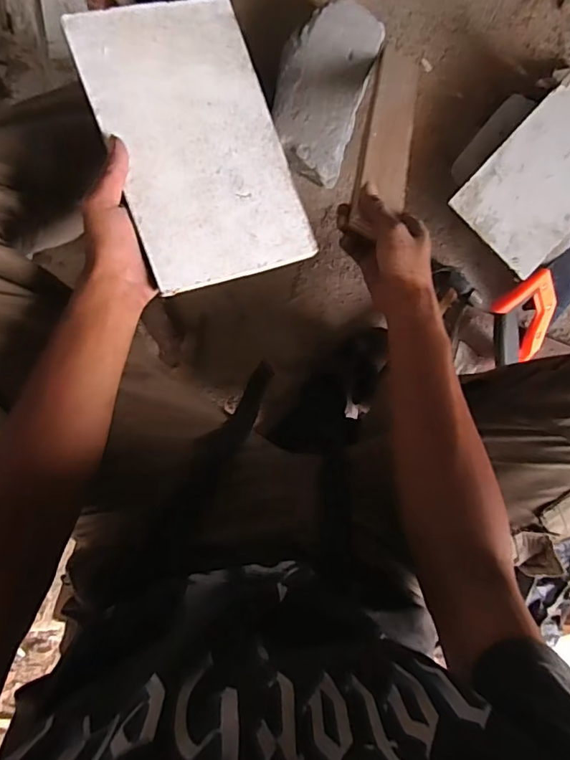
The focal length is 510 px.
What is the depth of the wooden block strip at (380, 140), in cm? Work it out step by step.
Opposite edges: (399, 50), (365, 235)
Actual size ≈ 21.7 cm
Apparent size = √((399 − 365)² + (235 − 50)²) = 188 px
Distance from the camera = focal length × actual size / apparent size = 510 × 21.7 / 188 = 58.9 cm
